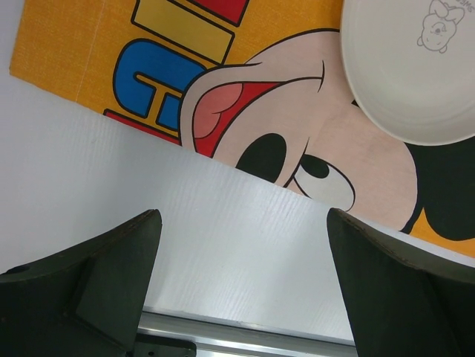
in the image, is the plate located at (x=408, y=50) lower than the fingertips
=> No.
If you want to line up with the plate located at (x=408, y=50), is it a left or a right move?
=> Right.
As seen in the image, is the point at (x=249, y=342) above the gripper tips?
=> No.
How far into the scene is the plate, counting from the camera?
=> 242 millimetres.
